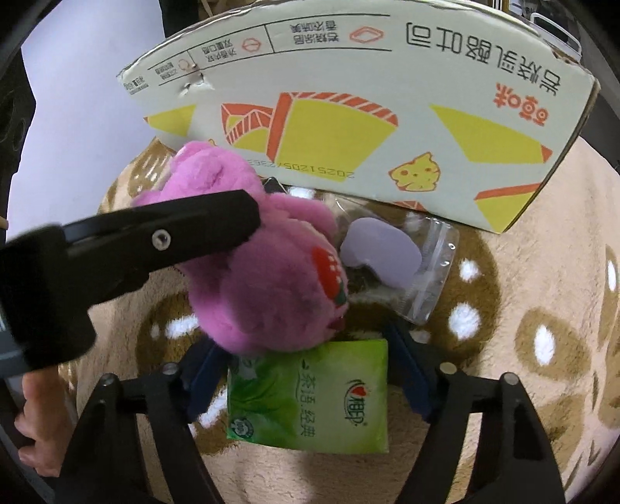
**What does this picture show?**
It shows black gripper parts around a pink plush toy and a green packet on a beige and brown fabric, with a printed cardboard box behind them.

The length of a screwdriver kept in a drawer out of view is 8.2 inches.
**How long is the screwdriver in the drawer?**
The screwdriver is 8.2 inches long.

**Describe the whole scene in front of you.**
A pink plush toy, a green packet with Chinese writing, and a clear plastic bag with a pale purple item lie on a soft beige and brown patterned fabric. Behind them is a cream-coloured box printed with yellow and orange shapes and upside-down Chinese text. Black gripper parts reach in from the left and the bottom of the view.

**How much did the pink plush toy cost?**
I can't tell its price from the photo.

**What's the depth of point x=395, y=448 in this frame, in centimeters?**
8.6 centimetres

